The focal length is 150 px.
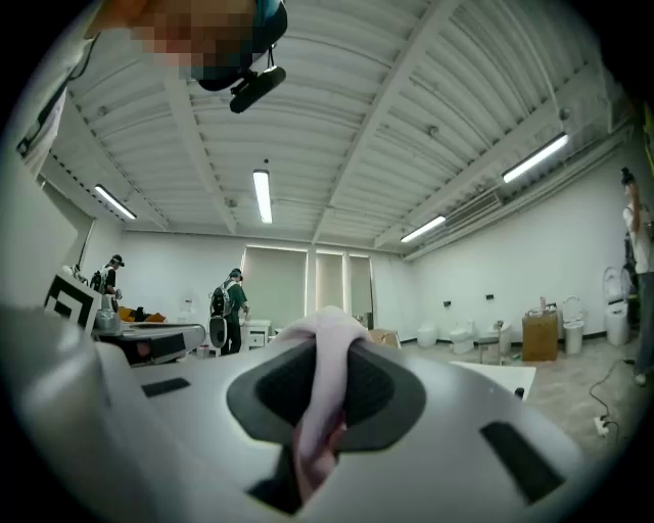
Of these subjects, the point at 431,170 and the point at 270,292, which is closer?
the point at 431,170

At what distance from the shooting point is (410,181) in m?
2.168

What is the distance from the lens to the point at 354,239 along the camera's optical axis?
4.215m

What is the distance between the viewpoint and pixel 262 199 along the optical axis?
6.760ft

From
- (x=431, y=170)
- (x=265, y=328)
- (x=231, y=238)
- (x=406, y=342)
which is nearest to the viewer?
(x=431, y=170)

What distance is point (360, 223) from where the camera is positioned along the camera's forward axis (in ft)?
11.424

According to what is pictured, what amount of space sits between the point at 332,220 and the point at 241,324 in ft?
9.351

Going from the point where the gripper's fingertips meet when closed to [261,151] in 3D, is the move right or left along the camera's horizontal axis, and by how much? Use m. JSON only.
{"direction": "left", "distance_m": 0.881}

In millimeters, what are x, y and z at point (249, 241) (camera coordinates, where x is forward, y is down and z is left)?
(3663, -524, 2067)

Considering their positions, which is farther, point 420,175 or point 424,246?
point 424,246

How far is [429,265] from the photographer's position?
13.769 ft

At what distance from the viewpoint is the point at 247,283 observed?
3.443 meters

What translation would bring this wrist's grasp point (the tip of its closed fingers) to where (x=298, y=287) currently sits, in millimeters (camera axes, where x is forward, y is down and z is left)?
(3741, 598, 801)

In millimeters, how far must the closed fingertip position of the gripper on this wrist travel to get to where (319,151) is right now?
2186

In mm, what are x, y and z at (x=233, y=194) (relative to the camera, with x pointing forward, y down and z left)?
(2306, -1179, 1695)

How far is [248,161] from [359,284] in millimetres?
3809

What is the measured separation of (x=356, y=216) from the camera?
3186 mm

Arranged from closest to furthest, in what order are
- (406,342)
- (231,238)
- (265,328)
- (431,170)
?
(431,170) → (265,328) → (231,238) → (406,342)

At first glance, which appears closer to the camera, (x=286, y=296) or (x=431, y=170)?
(x=431, y=170)

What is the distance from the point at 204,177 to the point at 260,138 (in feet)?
3.175

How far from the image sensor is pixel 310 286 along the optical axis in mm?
3827

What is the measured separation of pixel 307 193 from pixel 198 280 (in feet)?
10.659

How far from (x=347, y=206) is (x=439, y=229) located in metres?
2.557

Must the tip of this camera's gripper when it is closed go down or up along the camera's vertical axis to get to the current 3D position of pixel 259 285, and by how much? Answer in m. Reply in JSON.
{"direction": "down", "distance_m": 0.518}

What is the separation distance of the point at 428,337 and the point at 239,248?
5.348m

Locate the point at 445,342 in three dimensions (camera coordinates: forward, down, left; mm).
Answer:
(3363, 2210, -3126)

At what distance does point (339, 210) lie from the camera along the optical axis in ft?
9.854
